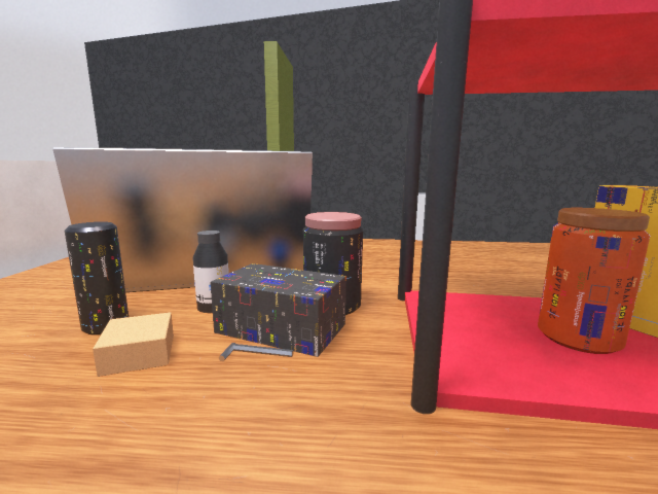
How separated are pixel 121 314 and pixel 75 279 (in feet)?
0.22

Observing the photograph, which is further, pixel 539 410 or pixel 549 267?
pixel 549 267

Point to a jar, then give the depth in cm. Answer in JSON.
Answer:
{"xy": [593, 278], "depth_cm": 34.9}

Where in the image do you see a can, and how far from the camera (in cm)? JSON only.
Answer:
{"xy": [97, 274], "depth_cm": 41.1}

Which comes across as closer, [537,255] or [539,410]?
[539,410]

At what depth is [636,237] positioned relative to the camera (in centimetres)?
33.3

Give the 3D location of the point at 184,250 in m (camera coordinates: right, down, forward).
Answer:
(-0.236, 0.006, 0.567)

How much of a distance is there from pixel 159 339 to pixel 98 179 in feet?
0.93

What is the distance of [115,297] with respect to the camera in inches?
16.96

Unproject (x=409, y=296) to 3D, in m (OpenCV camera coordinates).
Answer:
(0.122, 0.075, 0.523)

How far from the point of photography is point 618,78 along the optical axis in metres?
0.39

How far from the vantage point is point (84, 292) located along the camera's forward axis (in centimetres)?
41.2

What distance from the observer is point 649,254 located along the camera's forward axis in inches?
15.81

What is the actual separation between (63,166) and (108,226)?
0.486 feet

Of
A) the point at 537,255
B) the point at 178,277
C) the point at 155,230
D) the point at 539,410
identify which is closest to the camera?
the point at 539,410

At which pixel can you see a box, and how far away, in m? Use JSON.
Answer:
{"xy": [134, 344], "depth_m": 0.350}

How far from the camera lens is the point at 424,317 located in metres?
0.28

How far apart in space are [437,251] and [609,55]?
0.797ft

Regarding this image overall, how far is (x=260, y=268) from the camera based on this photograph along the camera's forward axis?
0.48 metres

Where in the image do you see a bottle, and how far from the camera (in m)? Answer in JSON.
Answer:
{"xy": [208, 267], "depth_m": 0.480}

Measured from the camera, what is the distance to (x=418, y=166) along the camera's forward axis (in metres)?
0.50
